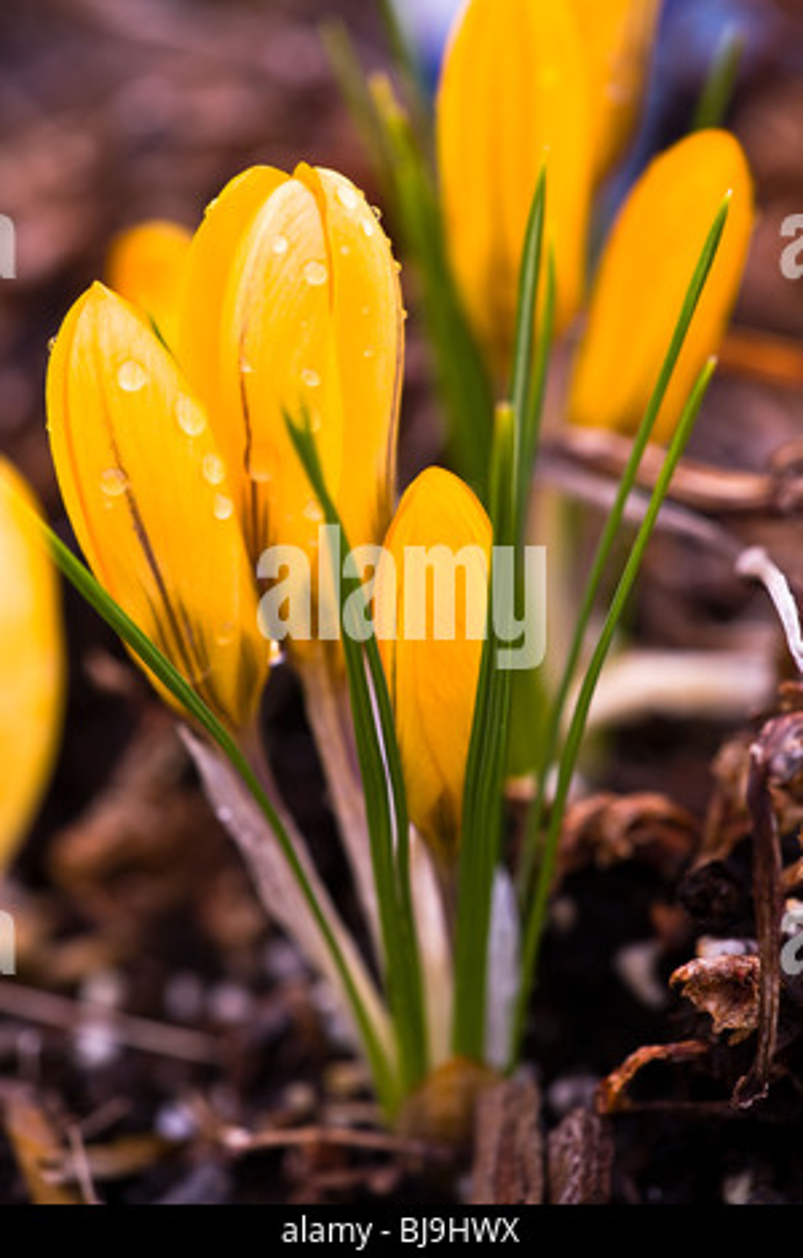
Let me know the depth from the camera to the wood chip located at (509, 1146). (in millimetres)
about 165 millimetres
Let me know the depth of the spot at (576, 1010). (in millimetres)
about 184 millimetres
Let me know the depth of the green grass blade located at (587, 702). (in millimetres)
about 147 millimetres
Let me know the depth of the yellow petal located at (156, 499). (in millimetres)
about 141 millimetres
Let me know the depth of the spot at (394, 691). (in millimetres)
about 147 millimetres
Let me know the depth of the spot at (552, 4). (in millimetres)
about 166 millimetres
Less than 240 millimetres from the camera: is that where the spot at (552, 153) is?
yes
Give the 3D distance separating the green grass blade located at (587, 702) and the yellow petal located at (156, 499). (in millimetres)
about 33 millimetres
